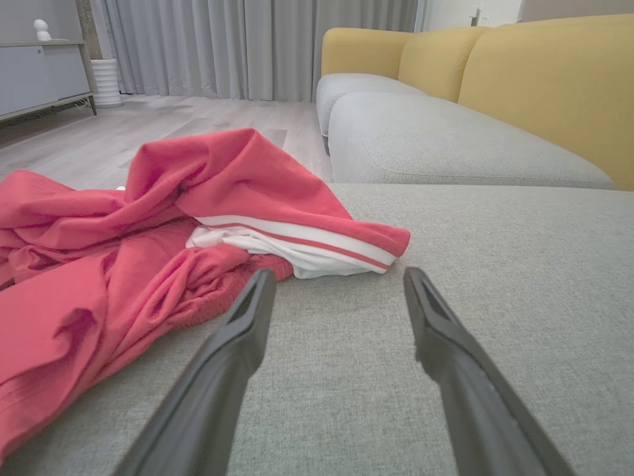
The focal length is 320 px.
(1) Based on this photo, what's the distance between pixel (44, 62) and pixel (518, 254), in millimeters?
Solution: 2711 millimeters
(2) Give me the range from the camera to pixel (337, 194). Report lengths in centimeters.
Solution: 38.7 centimeters
